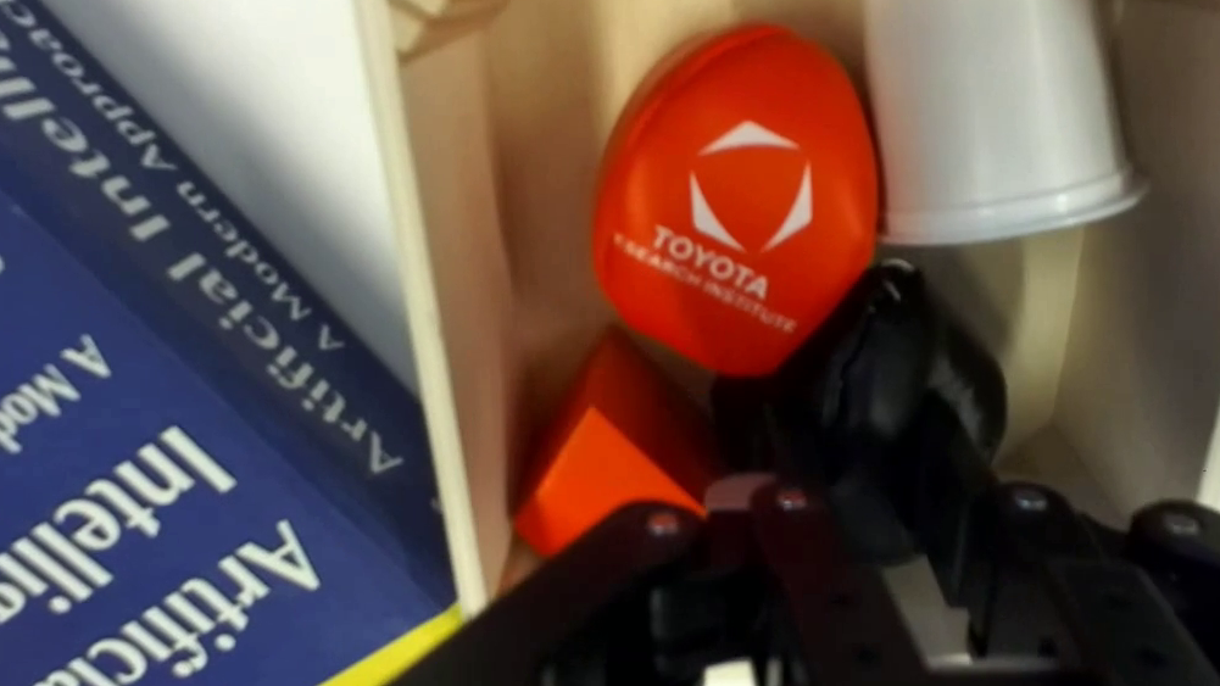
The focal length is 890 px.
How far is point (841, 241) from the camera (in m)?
0.160
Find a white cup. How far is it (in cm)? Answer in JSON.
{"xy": [991, 81], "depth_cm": 14.8}
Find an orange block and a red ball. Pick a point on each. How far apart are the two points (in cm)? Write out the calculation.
Orange block: pixel (612, 470), depth ≈ 16.3 cm
Red ball: pixel (740, 200), depth ≈ 15.6 cm
Offset in the image plane ≈ 5.3 cm
Depth offset = 16.3 − 15.6 = 0.7 cm
Distance = √(offset in the image plane² + depth offset²) = √(5.3² + 0.7²) = 5.3 cm
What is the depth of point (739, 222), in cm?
15.7
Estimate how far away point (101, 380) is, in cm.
15.7
